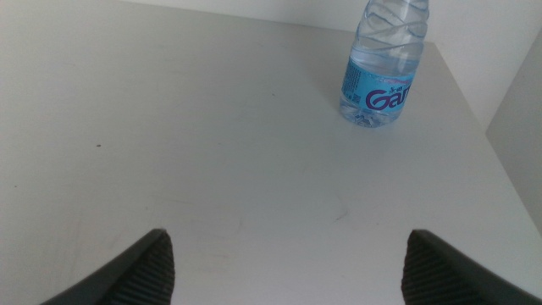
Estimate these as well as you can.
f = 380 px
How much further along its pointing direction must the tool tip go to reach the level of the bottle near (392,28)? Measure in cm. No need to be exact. approx. 26 cm
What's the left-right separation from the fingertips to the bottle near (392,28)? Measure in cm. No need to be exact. 10 cm right
